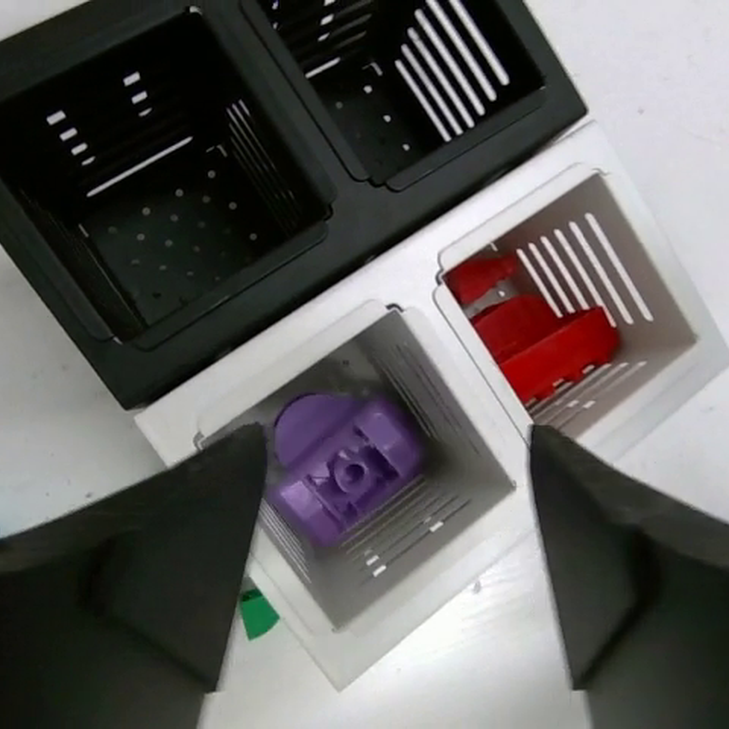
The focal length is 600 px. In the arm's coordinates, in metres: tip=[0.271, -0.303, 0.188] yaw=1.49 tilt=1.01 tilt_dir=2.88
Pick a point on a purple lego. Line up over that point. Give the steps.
Purple lego: pixel (350, 451)
Going straight down, the gripper lands at: (334, 433)
Gap right in the picture ≈ 0.007 m
Gap up in the picture ≈ -0.008 m
Picture right, in the arm's axes = (cos(yaw), sin(yaw)) = (cos(1.49), sin(1.49)) = (0.081, 0.997)
Picture up, in the arm's axes = (-sin(yaw), cos(yaw)) = (-0.997, 0.081)
Move = gap right × picture right + gap up × picture up = 0.007 × (0.081, 0.997) + (-0.008) × (-0.997, 0.081) = (0.009, 0.006) m
Goal = tip + move = (0.271, -0.303) + (0.009, 0.006) = (0.280, -0.297) m
Length of the move = √(0.009² + 0.006²) = 0.011 m
Already lined up (within 0.02 m)? 0.011 < 0.02, so yes
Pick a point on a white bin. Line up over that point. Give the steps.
White bin: pixel (391, 330)
Going straight down, the gripper lands at: (334, 433)
Gap right in the picture ≈ 0.014 m
Gap up in the picture ≈ 0.037 m
Picture right, in the arm's axes = (cos(yaw), sin(yaw)) = (cos(1.49), sin(1.49)) = (0.081, 0.997)
Picture up, in the arm's axes = (-sin(yaw), cos(yaw)) = (-0.997, 0.081)
Move = gap right × picture right + gap up × picture up = 0.014 × (0.081, 0.997) + 0.037 × (-0.997, 0.081) = (-0.036, 0.017) m
Goal = tip + move = (0.271, -0.303) + (-0.036, 0.017) = (0.235, -0.286) m
Length of the move = √((-0.036)² + 0.017²) = 0.040 m
Already lined up (within 0.02 m)? 0.040 ≥ 0.02, so no
